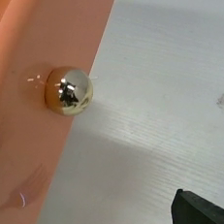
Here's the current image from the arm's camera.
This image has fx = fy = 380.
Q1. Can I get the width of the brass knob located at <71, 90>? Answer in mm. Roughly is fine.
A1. ~20 millimeters.

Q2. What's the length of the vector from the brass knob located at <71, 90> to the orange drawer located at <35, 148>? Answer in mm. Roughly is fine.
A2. ~29 millimeters.

